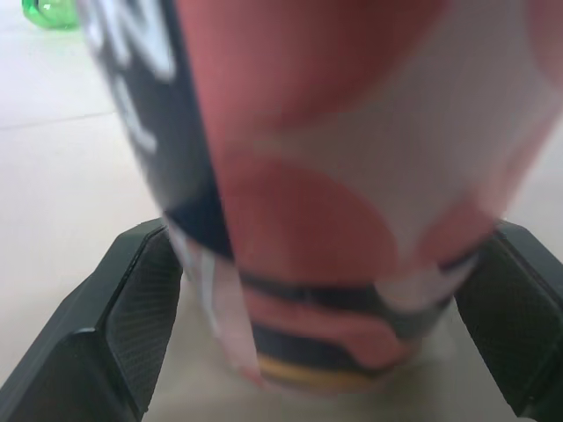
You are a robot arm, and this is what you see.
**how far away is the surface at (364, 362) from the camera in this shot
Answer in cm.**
6.8 cm.

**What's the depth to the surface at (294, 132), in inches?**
2.0 in.

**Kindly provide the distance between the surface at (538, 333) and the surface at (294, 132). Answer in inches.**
2.1 in.

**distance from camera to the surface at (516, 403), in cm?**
6.5 cm.

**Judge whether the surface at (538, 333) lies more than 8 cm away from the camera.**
No.

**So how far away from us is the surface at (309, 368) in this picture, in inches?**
2.7 in.

